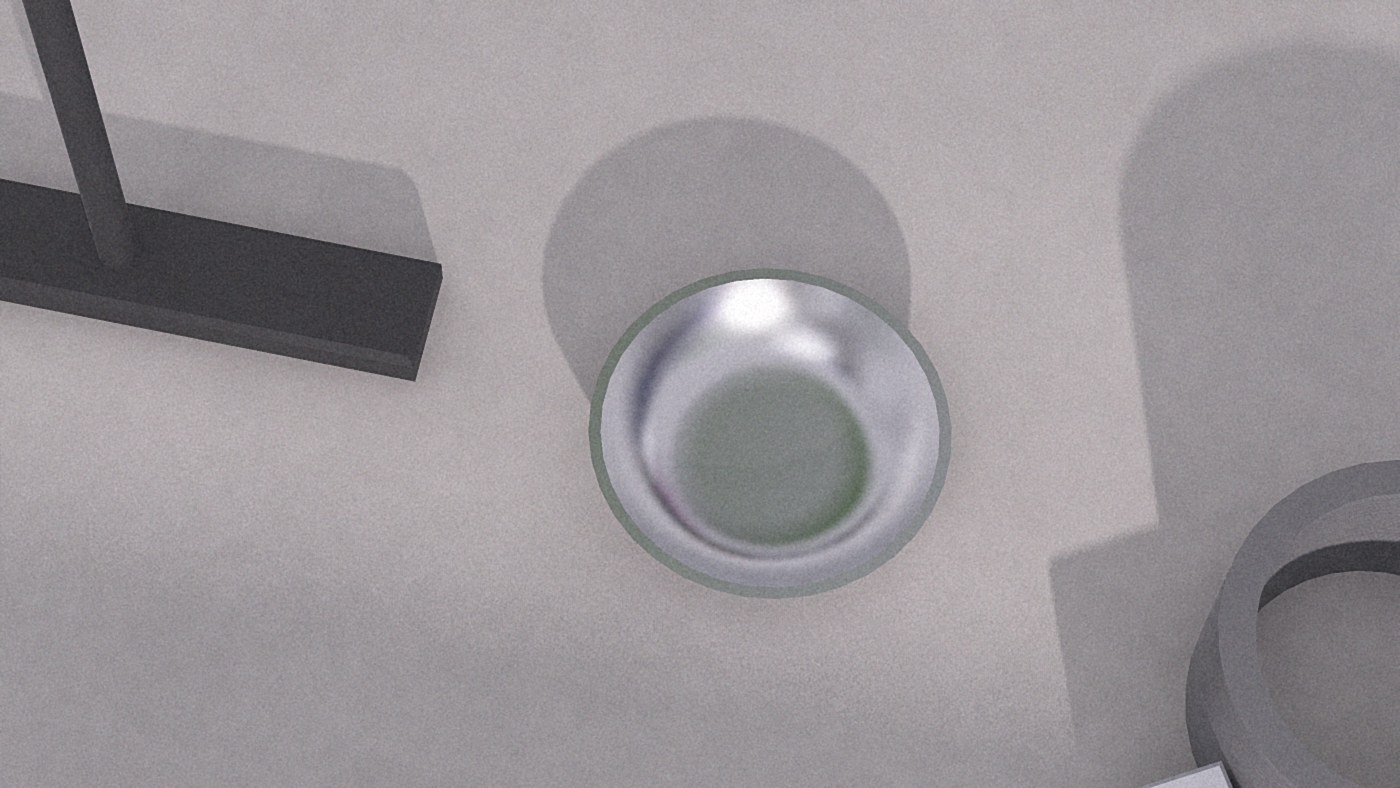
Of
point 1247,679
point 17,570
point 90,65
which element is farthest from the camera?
point 90,65

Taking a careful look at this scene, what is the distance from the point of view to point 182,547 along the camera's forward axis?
2.654 feet

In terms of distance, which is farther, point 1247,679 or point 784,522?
point 784,522

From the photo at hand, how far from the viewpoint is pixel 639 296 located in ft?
2.76

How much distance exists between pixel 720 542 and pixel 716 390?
0.137 ft

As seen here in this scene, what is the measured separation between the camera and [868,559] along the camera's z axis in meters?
0.79

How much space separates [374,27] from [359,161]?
4.1 centimetres

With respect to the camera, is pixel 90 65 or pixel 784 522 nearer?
pixel 784 522

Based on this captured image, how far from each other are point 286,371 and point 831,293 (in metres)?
0.14

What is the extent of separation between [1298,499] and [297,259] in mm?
256

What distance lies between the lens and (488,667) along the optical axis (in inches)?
31.40

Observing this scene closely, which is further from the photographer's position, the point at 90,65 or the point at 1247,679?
the point at 90,65

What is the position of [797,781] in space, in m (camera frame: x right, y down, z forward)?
(0.023, 0.093, 0.787)

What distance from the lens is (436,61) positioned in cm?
87.0

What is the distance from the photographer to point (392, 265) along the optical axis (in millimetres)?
830

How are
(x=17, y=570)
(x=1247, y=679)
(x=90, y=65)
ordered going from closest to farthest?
(x=1247, y=679) < (x=17, y=570) < (x=90, y=65)

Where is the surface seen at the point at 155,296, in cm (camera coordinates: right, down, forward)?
(-13.7, -2.4, 82.5)

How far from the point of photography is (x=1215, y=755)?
0.77 meters

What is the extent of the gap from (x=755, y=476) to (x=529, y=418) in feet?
0.19

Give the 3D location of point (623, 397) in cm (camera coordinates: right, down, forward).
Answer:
(-1.9, 0.1, 81.5)

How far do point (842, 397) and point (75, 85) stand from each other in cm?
20.7

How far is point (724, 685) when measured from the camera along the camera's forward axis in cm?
79.7

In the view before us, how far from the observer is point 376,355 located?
820 mm
